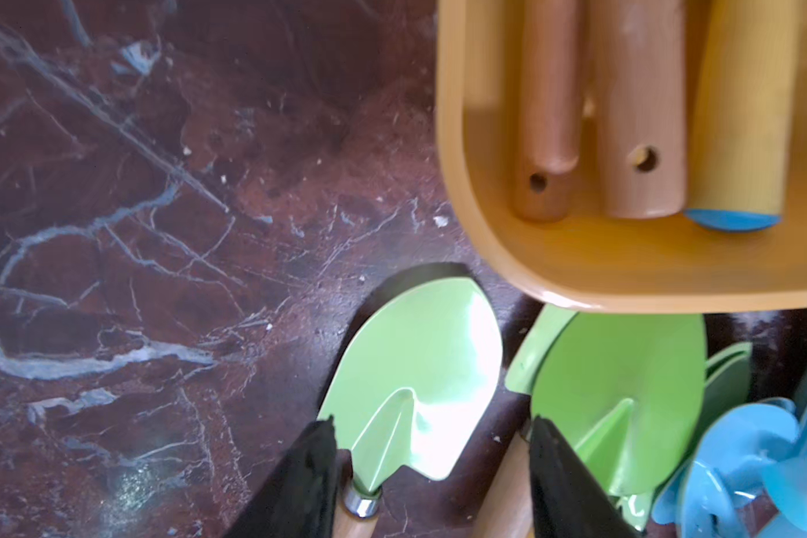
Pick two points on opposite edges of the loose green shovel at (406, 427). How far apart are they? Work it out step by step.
Actual span ≈ 7.3 cm
Edges: (330, 385), (458, 456)
Span in the image = sqrt((458 - 330)^2 + (456 - 385)^2) = 146 px
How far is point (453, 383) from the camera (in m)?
0.180
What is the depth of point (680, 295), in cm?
11.1
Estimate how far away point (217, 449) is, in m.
0.184
